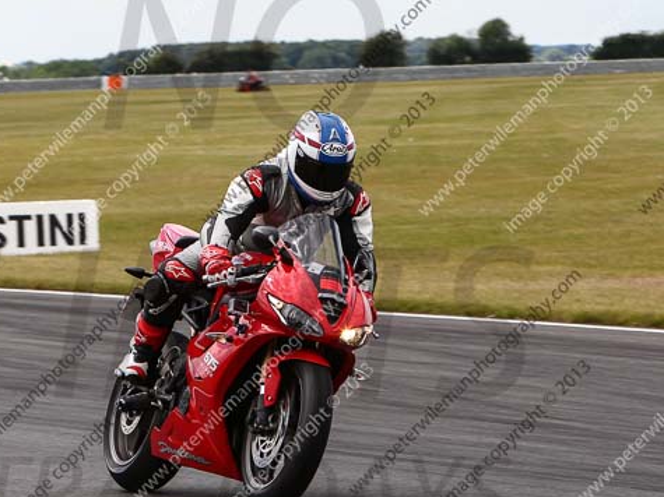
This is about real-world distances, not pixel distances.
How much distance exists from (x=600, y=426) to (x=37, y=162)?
5772cm

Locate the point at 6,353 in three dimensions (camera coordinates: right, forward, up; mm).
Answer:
(-2857, 26330, -926)

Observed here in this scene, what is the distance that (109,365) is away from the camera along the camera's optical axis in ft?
81.9

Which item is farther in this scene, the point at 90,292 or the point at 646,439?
the point at 90,292

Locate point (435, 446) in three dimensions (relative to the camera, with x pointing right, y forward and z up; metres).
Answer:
(0.63, 18.37, -1.21)

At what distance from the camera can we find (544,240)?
48.3 meters

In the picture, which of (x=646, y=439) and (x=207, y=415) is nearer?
(x=207, y=415)

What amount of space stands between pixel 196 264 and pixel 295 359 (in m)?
1.78

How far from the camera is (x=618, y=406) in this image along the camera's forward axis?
21271mm

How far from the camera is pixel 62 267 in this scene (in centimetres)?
4157

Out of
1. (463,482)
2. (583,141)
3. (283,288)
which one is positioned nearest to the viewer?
(283,288)

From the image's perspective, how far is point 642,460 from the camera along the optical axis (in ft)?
57.8

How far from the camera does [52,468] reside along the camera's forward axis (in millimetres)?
17185

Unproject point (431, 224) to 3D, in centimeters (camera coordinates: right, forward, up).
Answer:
(173, 5270, 43)

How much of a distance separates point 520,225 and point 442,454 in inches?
1342

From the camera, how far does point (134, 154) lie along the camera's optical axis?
78171 mm

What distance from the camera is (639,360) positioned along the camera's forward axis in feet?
84.0

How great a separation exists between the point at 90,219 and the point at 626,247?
8.23 metres

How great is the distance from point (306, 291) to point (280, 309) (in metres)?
0.16

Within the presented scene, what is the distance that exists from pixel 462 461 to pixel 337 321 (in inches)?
156

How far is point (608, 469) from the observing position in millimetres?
16973

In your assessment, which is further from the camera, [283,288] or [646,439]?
[646,439]

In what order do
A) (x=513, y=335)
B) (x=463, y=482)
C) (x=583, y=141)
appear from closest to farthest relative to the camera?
(x=463, y=482) → (x=513, y=335) → (x=583, y=141)
